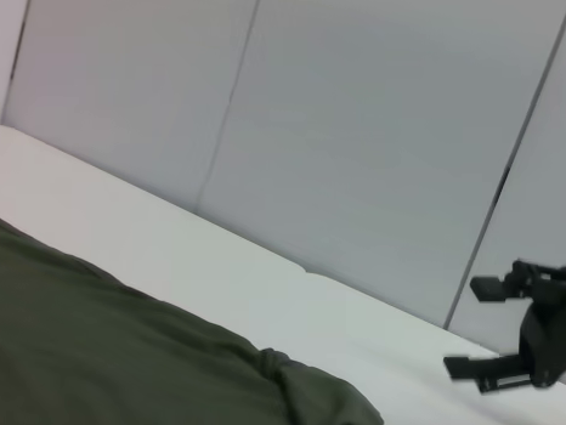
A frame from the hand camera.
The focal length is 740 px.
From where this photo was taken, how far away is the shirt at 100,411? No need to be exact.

45 cm

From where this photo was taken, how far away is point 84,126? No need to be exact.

112 cm

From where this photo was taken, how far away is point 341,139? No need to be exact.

94 cm

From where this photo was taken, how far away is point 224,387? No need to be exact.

53 cm

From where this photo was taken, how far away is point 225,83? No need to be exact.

101 cm

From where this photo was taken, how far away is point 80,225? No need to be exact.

81 cm

